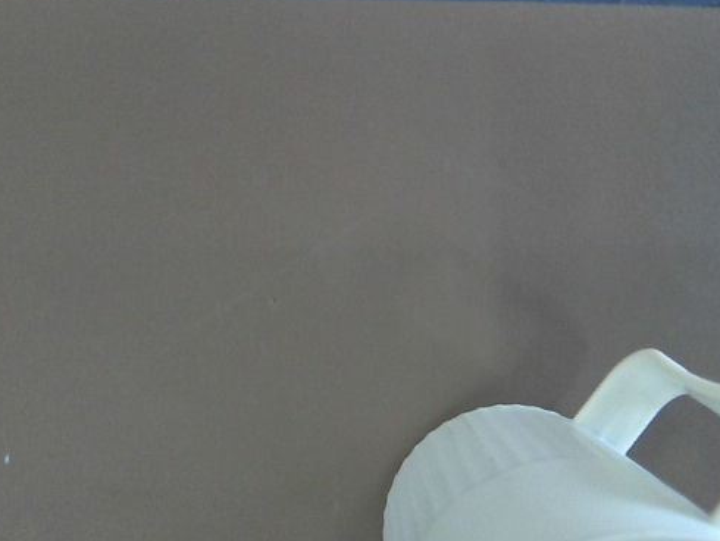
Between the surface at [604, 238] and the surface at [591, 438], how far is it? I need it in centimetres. 6.3
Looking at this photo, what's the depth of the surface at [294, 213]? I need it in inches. 8.2
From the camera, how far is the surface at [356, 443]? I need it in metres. 0.209
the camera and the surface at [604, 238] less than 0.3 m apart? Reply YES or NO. YES
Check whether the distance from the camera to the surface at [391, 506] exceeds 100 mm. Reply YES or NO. YES
